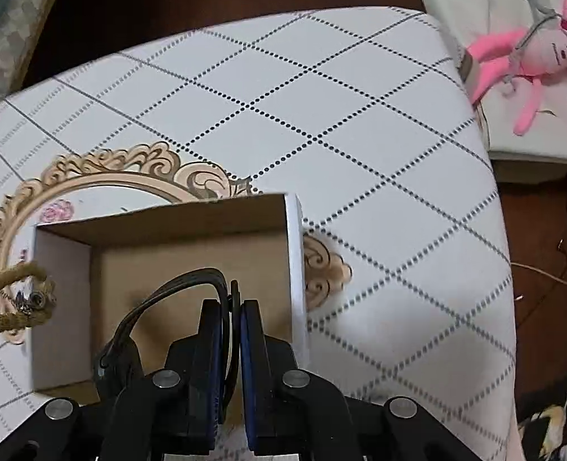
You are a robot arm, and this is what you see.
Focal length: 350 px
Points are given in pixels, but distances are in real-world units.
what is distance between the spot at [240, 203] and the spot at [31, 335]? roughly 16.4 cm
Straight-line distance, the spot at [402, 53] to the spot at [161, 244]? roughly 26.0 cm
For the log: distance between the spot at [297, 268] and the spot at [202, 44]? roughly 24.5 cm
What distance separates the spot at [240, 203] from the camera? roughly 18.7 cm
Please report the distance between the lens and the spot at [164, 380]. roughly 7.6 cm
